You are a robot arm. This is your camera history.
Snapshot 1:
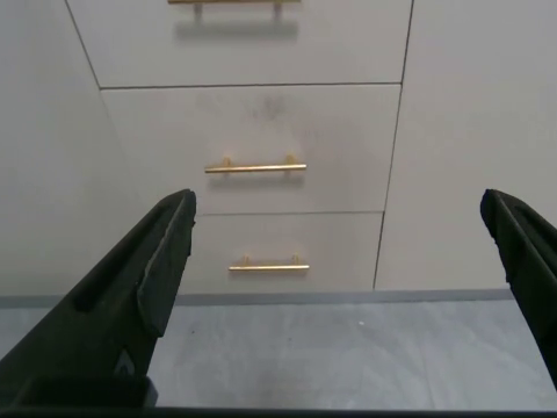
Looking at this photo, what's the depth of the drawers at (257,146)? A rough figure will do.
58 centimeters
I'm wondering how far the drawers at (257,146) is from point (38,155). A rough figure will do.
34 centimeters
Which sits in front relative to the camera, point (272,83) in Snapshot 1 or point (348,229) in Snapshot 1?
Point (272,83) in Snapshot 1
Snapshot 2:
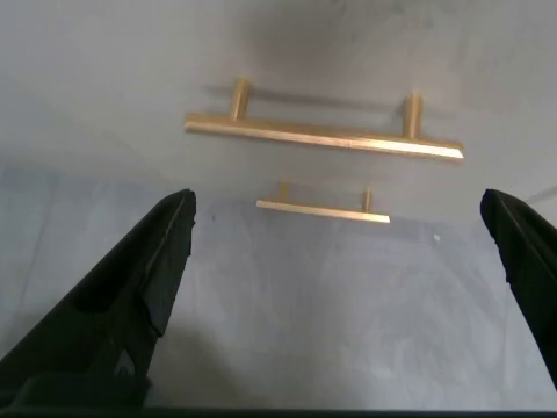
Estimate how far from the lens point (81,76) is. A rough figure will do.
24 centimeters
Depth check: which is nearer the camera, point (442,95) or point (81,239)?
Point (442,95)
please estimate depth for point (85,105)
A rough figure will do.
29 centimeters
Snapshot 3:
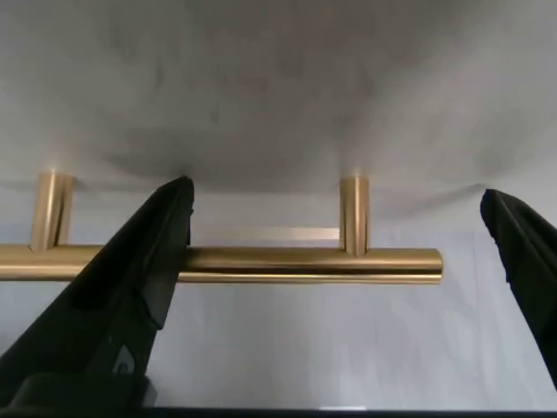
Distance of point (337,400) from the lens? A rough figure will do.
48 centimeters
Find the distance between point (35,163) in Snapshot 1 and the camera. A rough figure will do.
63 centimeters
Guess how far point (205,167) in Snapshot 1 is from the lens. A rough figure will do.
62 centimeters
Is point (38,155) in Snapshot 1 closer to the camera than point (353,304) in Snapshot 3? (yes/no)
No
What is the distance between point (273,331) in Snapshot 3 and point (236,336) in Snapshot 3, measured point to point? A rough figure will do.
5 centimeters
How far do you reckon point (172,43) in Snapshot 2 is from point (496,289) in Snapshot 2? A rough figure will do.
57 centimeters
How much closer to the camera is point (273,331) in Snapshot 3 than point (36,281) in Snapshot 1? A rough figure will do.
37 centimeters
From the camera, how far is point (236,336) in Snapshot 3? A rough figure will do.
50 centimeters
